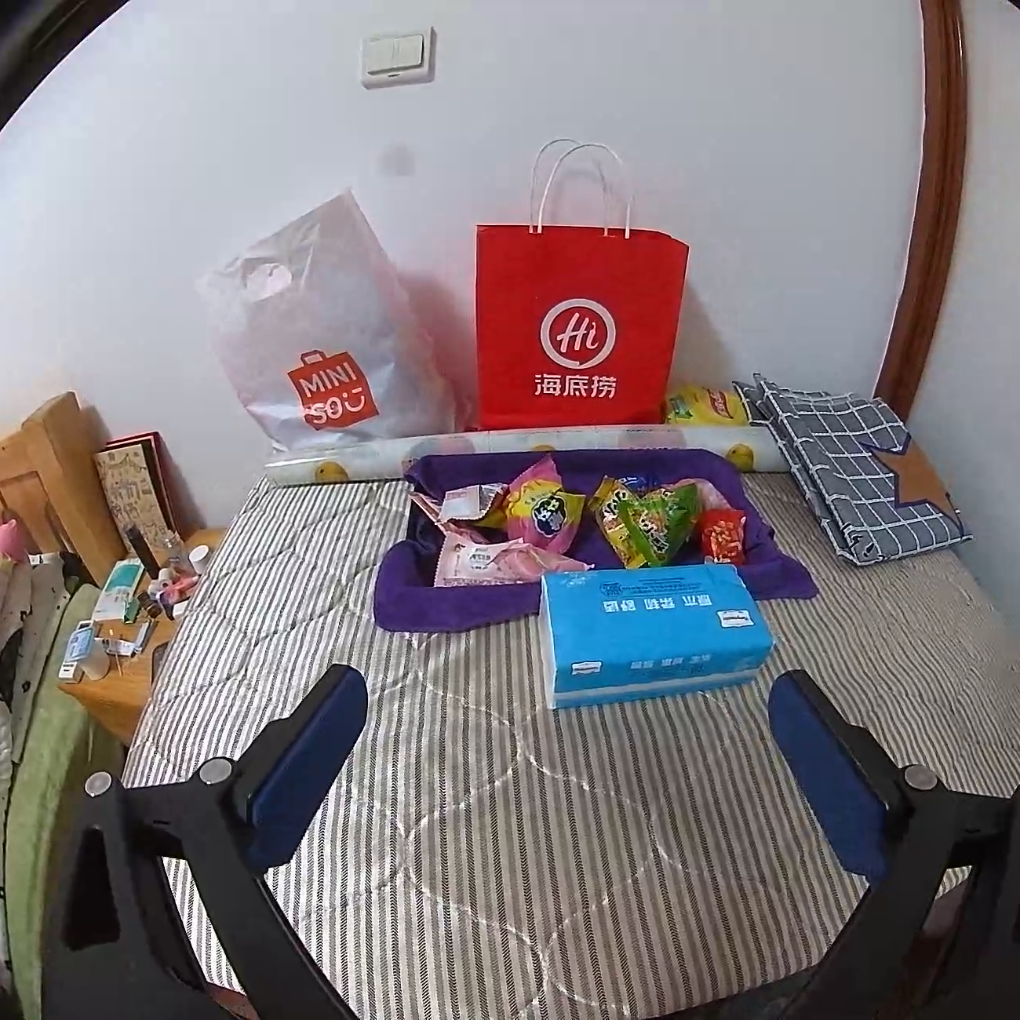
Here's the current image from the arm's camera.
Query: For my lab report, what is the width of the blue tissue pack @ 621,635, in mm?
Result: 92 mm
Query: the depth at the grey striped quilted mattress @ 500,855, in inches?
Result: 9.4 in
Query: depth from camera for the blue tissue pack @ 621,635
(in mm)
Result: 308 mm
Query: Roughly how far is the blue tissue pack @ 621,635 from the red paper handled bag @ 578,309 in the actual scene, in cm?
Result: 36.5 cm
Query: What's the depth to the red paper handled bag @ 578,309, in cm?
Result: 49.2 cm
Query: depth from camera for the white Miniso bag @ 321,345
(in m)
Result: 0.430 m
